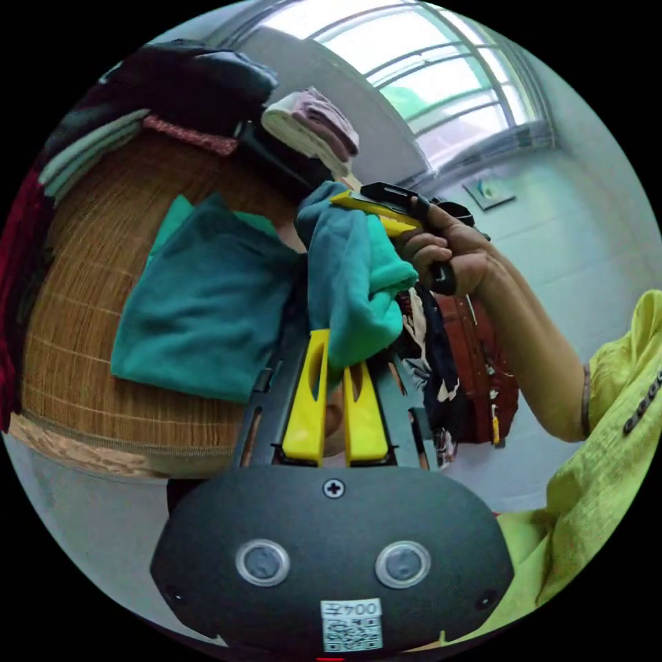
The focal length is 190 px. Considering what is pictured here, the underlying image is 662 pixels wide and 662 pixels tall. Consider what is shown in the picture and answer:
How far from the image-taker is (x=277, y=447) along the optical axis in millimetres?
64

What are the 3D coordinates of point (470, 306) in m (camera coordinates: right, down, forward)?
(1.473, -0.347, 1.795)

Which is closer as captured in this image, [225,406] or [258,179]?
[225,406]

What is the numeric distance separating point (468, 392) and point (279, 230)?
1967 millimetres

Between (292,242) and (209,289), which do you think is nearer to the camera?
(209,289)

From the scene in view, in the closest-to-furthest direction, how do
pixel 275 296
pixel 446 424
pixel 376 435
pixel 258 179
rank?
pixel 376 435 < pixel 275 296 < pixel 258 179 < pixel 446 424

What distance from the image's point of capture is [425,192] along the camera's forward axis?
2.56 metres

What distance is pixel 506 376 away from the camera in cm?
148.8

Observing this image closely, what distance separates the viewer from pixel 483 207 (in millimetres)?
1929

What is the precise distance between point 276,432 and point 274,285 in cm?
38.6

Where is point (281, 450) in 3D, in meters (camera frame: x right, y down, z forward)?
(-0.020, 0.042, 0.064)

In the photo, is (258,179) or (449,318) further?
(449,318)

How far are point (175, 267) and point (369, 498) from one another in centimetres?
41.5

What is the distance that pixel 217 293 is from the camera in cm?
30.9

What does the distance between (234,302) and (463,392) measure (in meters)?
1.85

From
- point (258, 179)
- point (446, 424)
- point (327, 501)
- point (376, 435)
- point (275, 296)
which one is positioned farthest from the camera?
point (446, 424)

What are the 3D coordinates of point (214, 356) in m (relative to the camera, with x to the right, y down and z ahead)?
(-0.190, 0.028, 0.272)

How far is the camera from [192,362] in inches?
9.60

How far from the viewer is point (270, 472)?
1.94 inches

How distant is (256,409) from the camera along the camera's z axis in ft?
0.25

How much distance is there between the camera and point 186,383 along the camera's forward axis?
0.23m

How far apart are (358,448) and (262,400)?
1.74 inches

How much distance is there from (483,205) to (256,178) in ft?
10.29
